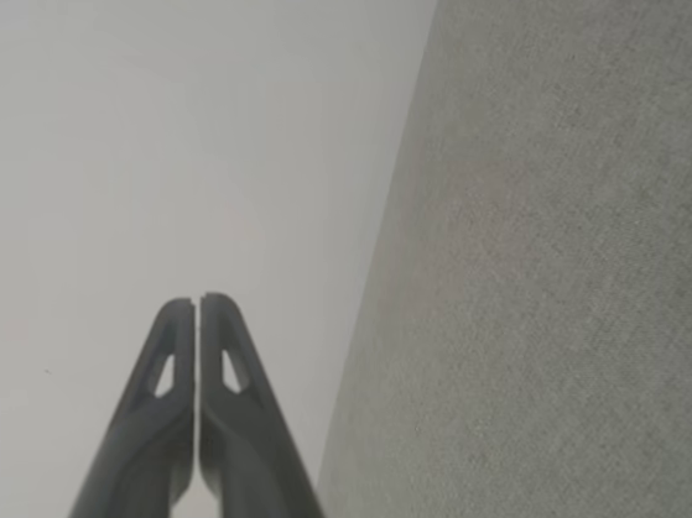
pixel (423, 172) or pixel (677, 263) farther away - Pixel (423, 172)
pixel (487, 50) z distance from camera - 31.7 cm
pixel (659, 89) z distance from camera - 20.6 cm
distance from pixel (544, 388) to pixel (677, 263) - 8.1 cm
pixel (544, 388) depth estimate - 26.4 cm
